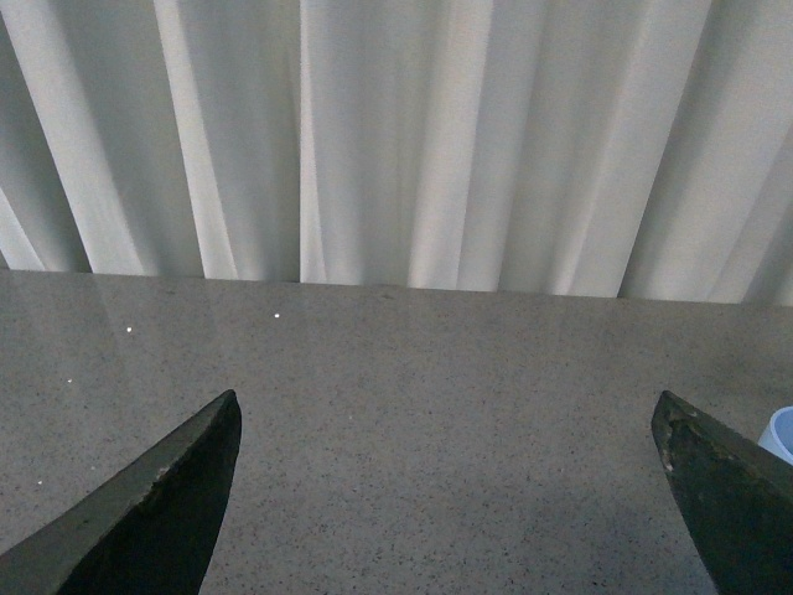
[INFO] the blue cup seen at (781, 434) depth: 350 mm.
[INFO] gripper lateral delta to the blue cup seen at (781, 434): 267 mm to the right.
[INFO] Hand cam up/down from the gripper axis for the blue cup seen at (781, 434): Down.
